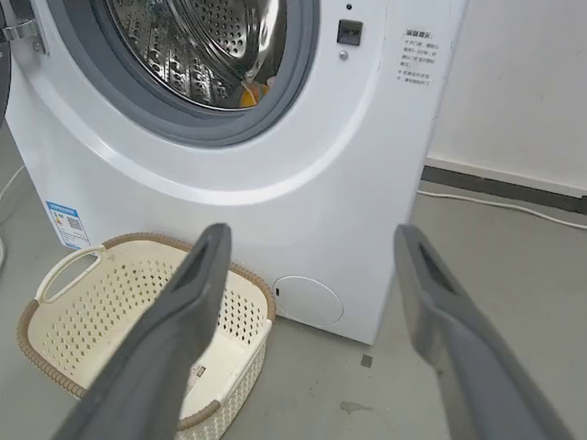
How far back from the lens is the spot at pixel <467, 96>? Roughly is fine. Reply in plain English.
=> I'd estimate 87cm.
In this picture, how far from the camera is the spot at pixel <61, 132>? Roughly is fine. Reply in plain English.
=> Its depth is about 59cm.
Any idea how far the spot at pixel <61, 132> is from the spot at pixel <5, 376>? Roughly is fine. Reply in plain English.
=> 38cm
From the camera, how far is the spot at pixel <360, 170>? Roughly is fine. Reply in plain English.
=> Estimated at 45cm.
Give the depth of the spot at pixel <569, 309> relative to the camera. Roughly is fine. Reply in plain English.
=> 73cm or so.
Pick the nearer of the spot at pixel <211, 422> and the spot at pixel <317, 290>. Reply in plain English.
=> The spot at pixel <211, 422> sits closer.
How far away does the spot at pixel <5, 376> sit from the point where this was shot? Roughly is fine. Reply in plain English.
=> That's 61cm.
